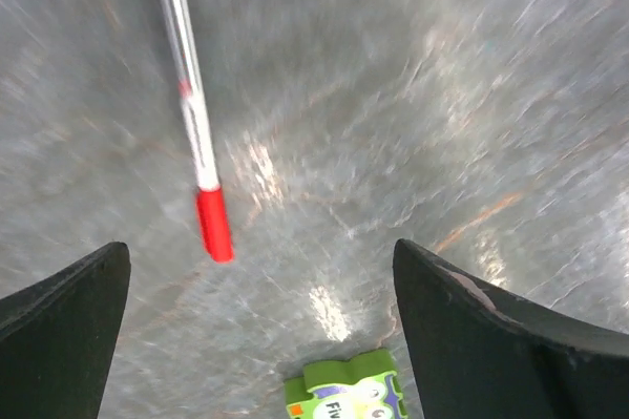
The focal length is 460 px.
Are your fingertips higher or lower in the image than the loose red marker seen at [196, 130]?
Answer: lower
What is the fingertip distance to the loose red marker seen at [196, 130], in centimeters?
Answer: 7.9cm
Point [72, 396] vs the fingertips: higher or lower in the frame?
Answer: lower
